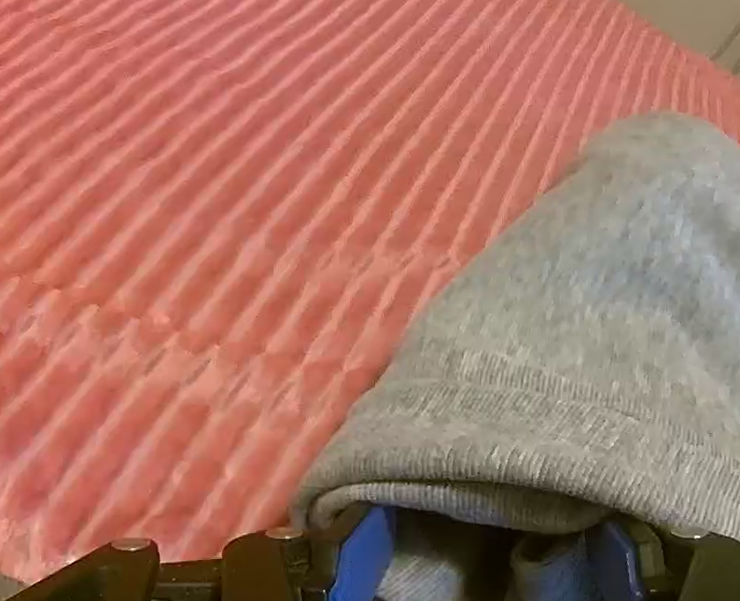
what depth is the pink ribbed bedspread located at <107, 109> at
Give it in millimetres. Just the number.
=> 250
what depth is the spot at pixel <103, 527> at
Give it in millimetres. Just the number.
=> 160
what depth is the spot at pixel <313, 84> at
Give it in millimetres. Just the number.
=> 315
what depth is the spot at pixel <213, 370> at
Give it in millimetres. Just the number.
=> 201
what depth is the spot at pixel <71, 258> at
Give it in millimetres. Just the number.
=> 204
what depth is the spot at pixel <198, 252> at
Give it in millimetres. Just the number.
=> 226
